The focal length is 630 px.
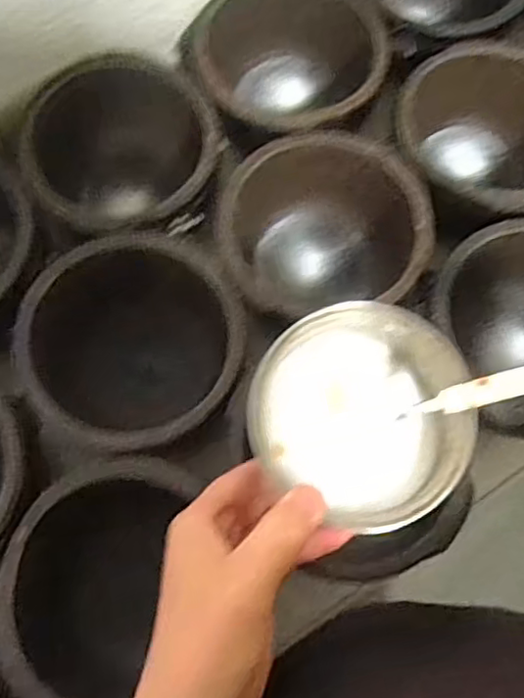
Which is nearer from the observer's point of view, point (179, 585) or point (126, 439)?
point (179, 585)

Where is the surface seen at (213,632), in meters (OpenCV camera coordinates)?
(-0.020, 0.117, 0.265)

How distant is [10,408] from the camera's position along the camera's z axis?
1.278 ft

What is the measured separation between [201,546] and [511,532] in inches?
45.59

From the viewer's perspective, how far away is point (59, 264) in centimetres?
42.1

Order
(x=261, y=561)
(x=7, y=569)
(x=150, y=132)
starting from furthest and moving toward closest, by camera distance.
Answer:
(x=150, y=132)
(x=7, y=569)
(x=261, y=561)

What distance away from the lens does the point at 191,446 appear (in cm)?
39.1

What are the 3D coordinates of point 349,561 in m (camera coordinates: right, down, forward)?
(0.049, 0.119, 0.358)

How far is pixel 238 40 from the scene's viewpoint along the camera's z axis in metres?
0.538

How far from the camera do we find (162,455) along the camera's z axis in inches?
15.23

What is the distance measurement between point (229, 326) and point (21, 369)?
134mm

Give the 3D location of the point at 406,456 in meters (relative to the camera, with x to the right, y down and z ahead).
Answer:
(0.074, 0.055, 0.323)

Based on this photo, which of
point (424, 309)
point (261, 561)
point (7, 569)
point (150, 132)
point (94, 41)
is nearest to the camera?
point (261, 561)

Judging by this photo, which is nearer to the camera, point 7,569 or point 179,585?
point 179,585

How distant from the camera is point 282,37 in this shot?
53.1 cm

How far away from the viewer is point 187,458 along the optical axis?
1.272ft

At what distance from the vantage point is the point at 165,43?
500 mm

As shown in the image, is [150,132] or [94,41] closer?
[94,41]

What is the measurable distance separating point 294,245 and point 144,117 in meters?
0.162

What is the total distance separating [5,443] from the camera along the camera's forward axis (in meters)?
0.387

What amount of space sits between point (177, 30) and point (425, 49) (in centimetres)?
20.0

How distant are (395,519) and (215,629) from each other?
0.092 meters

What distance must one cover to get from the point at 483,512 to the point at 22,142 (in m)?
1.172
